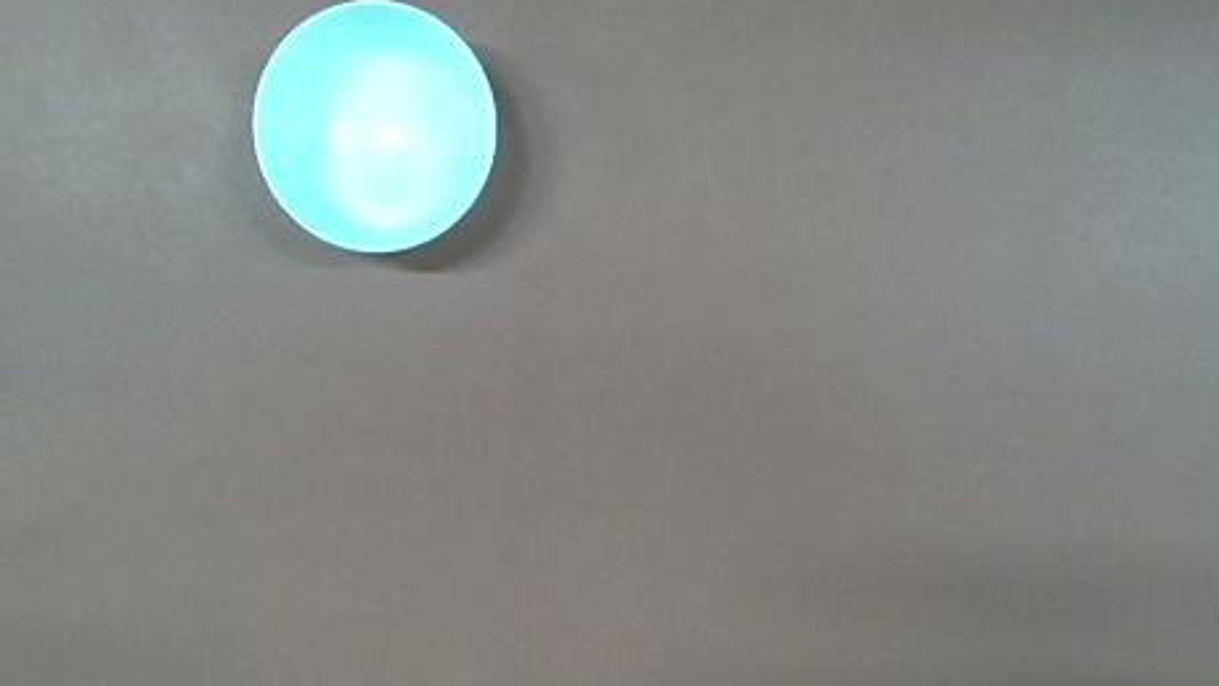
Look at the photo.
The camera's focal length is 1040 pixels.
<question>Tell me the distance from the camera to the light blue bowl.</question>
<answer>0.536 meters.</answer>
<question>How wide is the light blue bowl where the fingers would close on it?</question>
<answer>0.120 meters.</answer>
